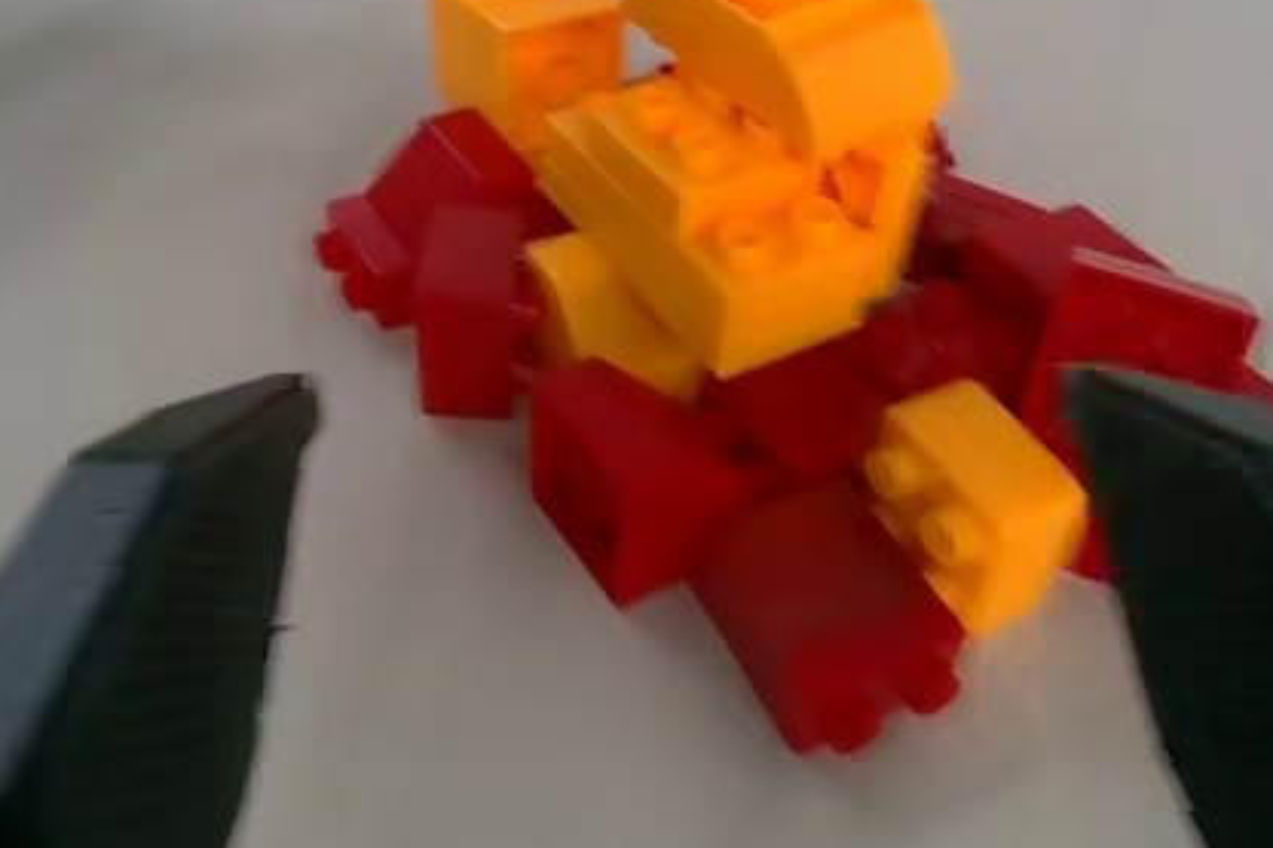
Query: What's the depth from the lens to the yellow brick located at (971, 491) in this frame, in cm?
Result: It's roughly 19.2cm from the lens.
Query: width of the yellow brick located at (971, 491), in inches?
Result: It's about 1.1in across.
